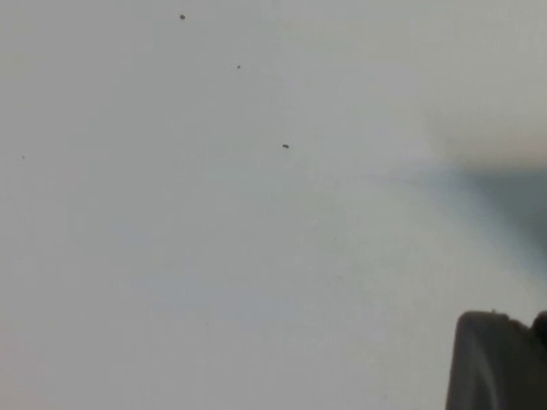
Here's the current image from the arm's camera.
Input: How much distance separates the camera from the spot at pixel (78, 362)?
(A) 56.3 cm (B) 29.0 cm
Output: B
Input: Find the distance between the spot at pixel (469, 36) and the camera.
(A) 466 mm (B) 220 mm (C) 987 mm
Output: A
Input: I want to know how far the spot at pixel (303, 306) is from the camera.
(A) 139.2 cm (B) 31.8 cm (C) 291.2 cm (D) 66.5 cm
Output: B
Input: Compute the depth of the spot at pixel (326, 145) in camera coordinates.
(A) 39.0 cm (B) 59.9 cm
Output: A
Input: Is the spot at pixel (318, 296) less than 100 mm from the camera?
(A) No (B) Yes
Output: A
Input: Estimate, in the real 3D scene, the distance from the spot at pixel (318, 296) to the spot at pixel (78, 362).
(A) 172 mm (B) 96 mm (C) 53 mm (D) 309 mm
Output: B
